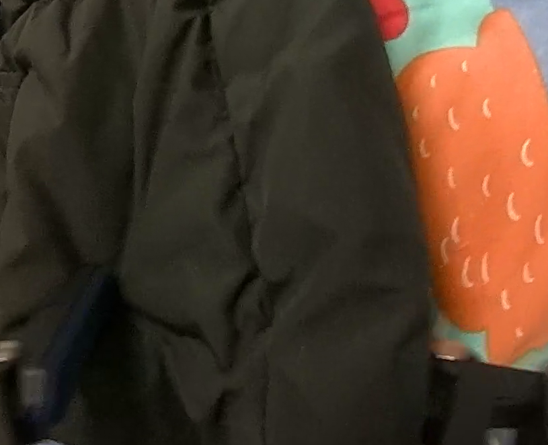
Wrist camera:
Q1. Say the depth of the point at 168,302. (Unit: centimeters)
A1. 10.4 centimeters

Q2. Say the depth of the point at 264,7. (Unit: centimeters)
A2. 10.5 centimeters

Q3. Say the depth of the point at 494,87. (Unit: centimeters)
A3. 11.6 centimeters

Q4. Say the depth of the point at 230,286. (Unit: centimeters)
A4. 10.0 centimeters

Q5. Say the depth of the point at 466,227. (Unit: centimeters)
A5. 11.7 centimeters

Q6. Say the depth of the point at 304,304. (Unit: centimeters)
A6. 9.2 centimeters

